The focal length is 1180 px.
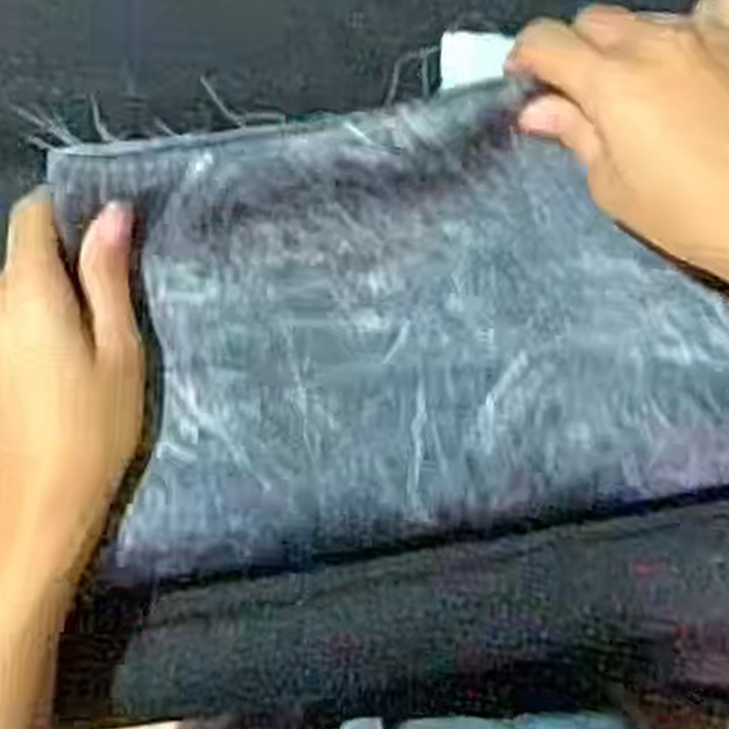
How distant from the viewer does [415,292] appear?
447mm

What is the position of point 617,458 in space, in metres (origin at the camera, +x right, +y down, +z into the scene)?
(0.094, 0.035, 0.435)

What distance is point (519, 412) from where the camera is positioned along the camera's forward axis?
432 millimetres

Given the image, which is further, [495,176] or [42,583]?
[495,176]

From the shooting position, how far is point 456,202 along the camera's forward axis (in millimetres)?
451

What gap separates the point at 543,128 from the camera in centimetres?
43.6

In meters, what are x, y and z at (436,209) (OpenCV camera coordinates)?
(0.027, -0.059, 0.451)

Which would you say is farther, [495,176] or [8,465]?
[495,176]

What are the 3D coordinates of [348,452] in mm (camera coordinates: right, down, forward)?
(-6, 33, 435)

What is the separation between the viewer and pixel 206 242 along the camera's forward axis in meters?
0.447

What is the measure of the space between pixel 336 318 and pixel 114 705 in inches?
6.99

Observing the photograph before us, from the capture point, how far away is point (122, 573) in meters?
0.437

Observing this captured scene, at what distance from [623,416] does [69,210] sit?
21.6cm

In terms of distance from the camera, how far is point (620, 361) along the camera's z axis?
0.433 metres

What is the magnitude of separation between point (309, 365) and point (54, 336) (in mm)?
94

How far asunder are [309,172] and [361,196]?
0.023 meters

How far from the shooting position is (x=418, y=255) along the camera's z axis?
17.68 inches

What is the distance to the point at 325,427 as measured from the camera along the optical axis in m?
0.438

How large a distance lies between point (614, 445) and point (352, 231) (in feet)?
0.417

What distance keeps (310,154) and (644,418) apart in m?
0.156
